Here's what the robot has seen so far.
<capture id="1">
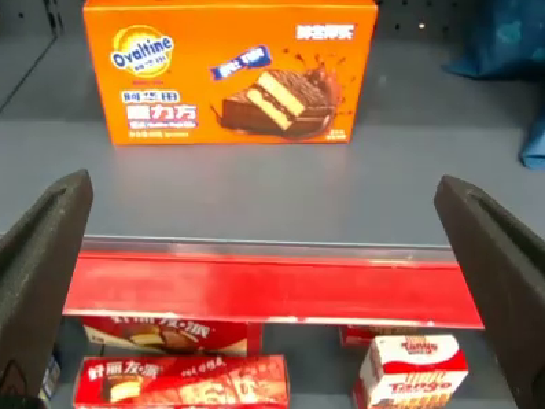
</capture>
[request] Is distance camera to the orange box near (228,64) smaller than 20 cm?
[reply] No.
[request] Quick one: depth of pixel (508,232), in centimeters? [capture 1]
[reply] 10.2
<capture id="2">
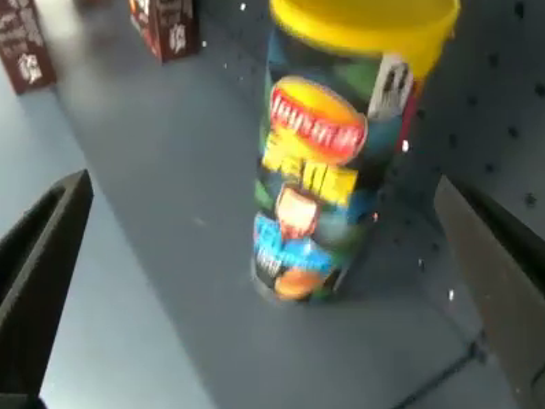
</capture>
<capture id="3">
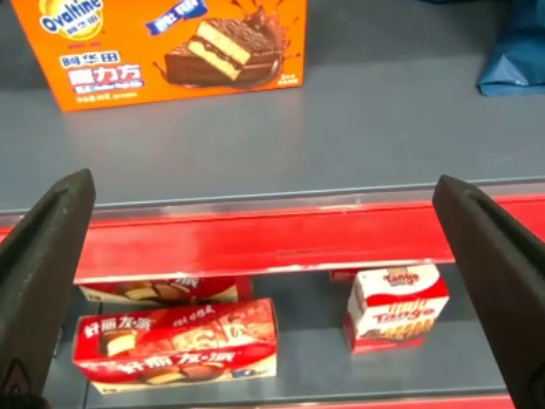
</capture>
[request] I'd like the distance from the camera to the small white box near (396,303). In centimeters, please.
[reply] 54.5
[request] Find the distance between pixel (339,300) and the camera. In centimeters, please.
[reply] 67.4
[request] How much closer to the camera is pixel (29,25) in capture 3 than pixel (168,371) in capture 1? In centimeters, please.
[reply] 25.4
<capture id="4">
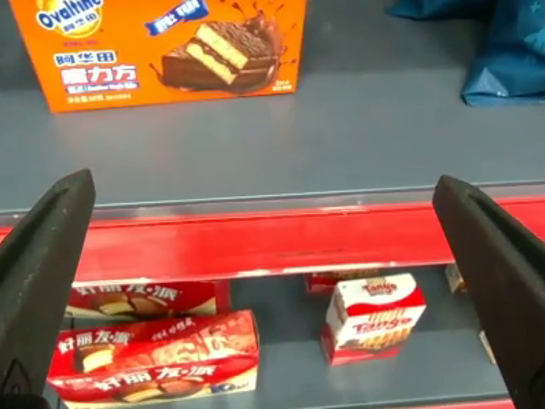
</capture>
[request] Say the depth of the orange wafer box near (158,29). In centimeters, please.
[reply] 27.4
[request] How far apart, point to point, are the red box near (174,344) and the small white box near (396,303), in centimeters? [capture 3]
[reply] 26.5
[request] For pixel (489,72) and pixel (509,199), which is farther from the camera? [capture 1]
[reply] pixel (489,72)
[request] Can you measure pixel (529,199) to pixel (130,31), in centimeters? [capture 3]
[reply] 25.8
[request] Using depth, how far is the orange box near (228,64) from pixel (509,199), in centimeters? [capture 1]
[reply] 20.4
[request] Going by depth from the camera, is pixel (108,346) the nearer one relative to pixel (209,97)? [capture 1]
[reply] No.
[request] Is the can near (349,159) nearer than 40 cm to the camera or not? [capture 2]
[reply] Yes.
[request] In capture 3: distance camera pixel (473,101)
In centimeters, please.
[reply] 32.1
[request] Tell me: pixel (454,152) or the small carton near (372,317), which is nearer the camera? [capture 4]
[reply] pixel (454,152)
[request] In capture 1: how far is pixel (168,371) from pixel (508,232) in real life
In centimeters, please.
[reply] 48.4
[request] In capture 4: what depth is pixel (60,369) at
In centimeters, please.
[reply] 48.4
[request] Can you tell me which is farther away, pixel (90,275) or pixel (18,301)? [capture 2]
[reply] pixel (90,275)
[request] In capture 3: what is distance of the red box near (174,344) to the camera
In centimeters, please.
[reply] 51.9
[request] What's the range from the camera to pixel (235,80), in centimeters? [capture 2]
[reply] 46.1
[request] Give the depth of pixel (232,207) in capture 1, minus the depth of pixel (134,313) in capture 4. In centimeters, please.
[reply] -33.3
